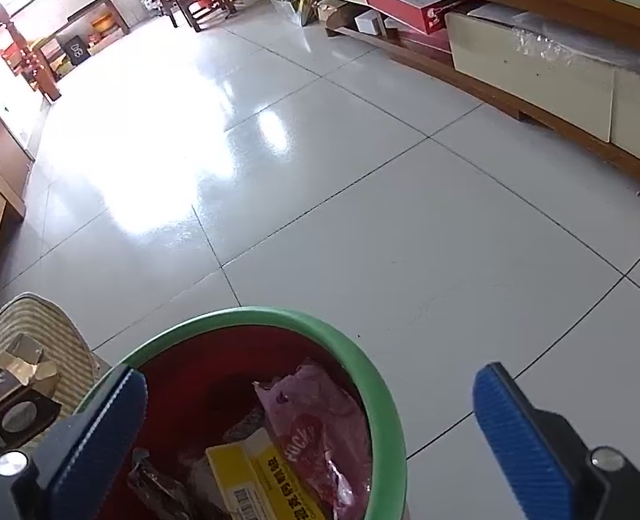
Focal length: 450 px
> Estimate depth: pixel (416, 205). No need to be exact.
That's 37 inches.
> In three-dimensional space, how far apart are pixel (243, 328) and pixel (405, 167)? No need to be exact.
roughly 31 inches
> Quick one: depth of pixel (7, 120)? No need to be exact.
Looks like 79 inches.
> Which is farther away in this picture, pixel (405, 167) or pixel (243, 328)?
Pixel (405, 167), it's more distant.
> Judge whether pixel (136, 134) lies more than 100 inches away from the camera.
No.
